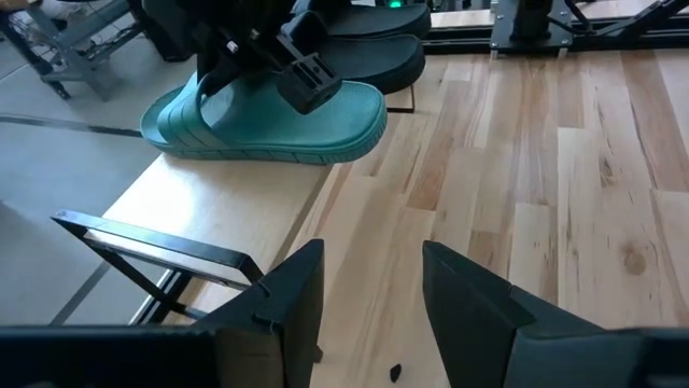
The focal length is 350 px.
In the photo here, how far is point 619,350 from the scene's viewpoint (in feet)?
0.13

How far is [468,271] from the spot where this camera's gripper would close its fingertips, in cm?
3.3

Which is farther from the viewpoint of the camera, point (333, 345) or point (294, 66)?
point (333, 345)

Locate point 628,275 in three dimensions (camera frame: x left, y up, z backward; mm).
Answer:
(-275, -77, -337)

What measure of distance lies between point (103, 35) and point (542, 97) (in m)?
3.76

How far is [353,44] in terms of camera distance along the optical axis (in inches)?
15.38

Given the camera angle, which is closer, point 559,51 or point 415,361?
point 415,361

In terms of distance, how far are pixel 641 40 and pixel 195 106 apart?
2.217 ft

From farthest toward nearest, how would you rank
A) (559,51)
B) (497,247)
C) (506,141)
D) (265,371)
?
(559,51), (506,141), (497,247), (265,371)

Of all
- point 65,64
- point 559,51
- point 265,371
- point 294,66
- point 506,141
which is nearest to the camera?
point 265,371

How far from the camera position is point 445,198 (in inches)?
17.57

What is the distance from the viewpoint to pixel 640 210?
37.8cm

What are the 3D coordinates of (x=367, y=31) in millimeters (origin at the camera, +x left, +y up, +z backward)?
(-24, 191, -401)

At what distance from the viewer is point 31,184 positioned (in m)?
2.31

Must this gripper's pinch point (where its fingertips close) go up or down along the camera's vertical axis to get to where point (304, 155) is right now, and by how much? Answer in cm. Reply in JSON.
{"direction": "up", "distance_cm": 5.5}

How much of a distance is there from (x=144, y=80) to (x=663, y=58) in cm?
349.9

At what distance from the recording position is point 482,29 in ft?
2.20

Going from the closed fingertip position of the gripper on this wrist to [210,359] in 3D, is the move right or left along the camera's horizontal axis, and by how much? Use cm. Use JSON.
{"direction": "left", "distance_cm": 2.4}

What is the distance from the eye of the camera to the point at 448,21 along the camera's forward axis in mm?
741

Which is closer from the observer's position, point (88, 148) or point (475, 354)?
point (475, 354)

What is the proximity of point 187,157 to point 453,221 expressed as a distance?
1.011 feet

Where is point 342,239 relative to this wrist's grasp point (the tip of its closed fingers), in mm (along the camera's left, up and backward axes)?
(15, -35, -330)

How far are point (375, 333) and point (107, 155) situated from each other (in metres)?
2.66

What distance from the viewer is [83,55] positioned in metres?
3.06

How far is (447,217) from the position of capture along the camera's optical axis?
42.7 centimetres

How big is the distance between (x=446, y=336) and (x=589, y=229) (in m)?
0.38

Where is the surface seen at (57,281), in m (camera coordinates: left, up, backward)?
(1.426, -0.417, -1.699)
